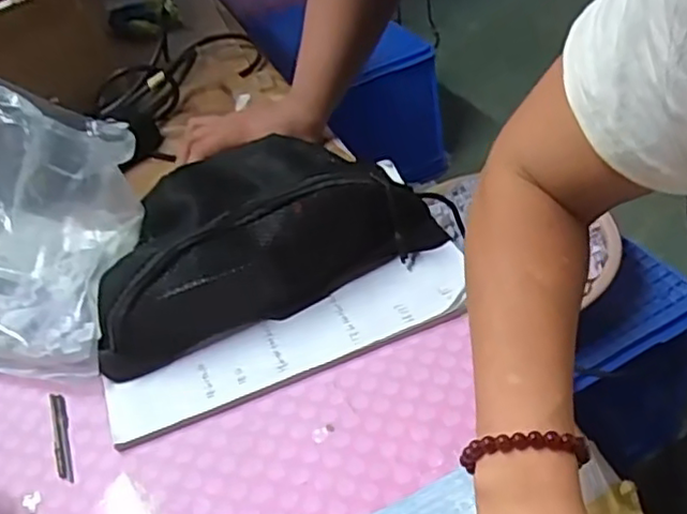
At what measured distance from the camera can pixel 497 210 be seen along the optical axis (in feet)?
1.27

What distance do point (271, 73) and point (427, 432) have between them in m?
0.64

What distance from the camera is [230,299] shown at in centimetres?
55.4

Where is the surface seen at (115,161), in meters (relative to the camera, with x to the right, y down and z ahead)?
(-0.179, -0.075, 0.593)

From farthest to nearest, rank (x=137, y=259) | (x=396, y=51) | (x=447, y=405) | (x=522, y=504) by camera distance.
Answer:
(x=396, y=51)
(x=137, y=259)
(x=447, y=405)
(x=522, y=504)

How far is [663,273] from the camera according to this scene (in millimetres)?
1073

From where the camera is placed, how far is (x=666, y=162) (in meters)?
0.31

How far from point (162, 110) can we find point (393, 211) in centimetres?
45.7

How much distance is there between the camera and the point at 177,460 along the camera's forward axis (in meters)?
0.49

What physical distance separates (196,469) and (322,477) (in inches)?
3.52

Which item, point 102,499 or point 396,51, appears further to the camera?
point 396,51

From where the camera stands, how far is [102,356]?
0.55 metres

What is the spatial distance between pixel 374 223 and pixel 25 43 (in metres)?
0.58

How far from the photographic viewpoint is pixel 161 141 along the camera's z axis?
87.0 centimetres

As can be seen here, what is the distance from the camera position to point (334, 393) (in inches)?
19.78

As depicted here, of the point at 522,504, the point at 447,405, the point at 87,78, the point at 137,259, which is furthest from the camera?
the point at 87,78

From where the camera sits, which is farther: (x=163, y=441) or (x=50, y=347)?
(x=50, y=347)

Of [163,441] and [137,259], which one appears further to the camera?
[137,259]

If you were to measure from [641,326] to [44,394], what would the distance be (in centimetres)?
80.4

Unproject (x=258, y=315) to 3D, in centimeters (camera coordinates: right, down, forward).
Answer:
(-6.7, 4.8, 57.1)

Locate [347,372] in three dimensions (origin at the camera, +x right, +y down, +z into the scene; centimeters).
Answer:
(0.4, 8.5, 51.5)

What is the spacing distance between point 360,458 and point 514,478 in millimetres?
164

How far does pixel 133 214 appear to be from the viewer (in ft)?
2.02
